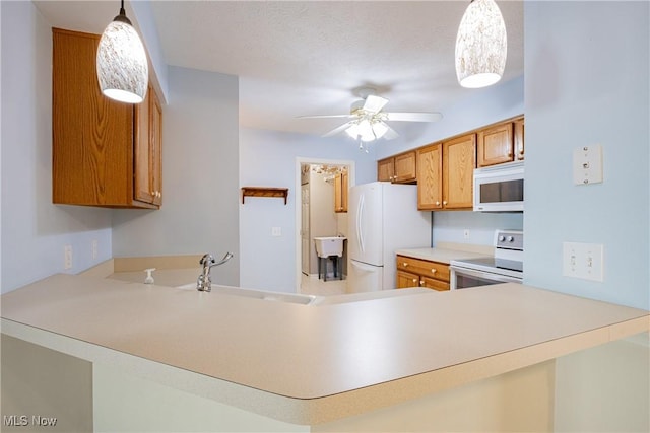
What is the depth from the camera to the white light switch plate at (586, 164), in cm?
88.4
